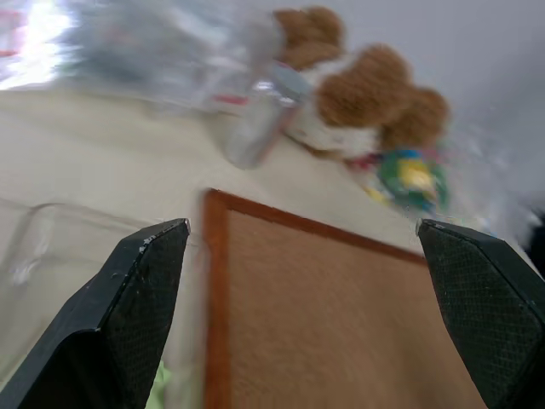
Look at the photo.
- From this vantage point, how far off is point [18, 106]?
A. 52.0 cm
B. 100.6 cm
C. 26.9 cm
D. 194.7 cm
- C
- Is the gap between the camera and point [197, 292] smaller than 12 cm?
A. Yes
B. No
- B
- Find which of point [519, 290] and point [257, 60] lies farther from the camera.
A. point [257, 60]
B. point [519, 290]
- A
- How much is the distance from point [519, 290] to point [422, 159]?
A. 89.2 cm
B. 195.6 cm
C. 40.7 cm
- C
